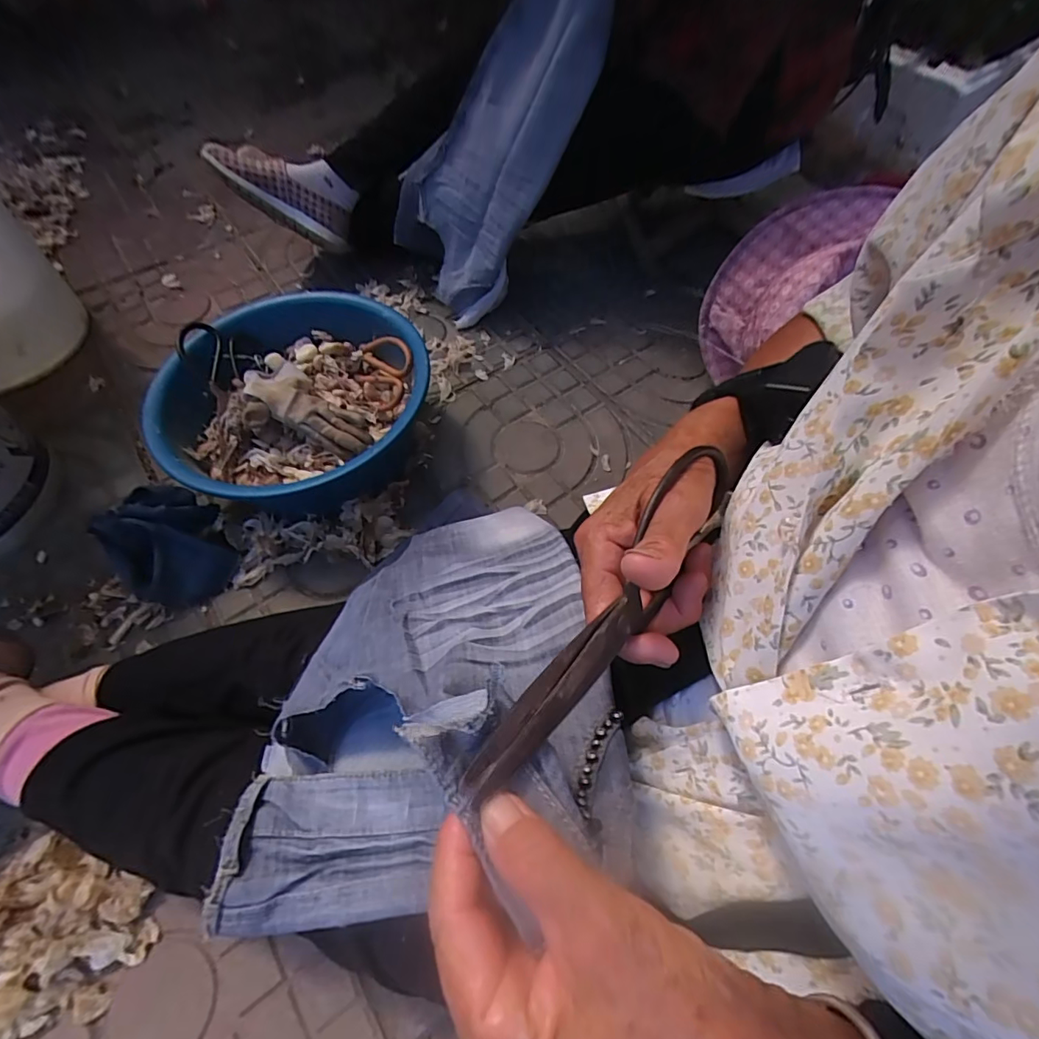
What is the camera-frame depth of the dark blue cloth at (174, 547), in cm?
61.4
